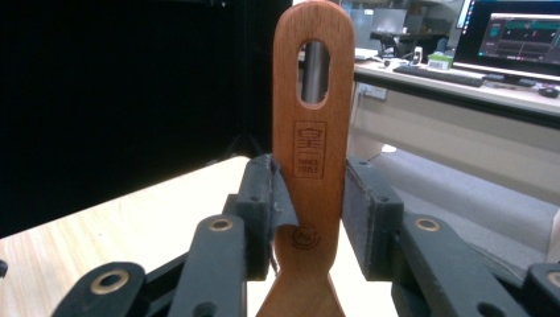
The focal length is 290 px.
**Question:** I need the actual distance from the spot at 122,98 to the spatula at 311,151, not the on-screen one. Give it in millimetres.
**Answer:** Approximately 1314 millimetres.

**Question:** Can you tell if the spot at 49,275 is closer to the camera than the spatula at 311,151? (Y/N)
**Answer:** N.

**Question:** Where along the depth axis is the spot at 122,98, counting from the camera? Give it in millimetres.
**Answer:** Approximately 1195 millimetres.

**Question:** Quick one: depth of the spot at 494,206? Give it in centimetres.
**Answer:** Approximately 142.5 centimetres.

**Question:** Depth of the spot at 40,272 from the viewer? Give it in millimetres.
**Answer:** Approximately 429 millimetres.

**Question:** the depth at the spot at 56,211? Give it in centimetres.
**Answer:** Approximately 117.2 centimetres.

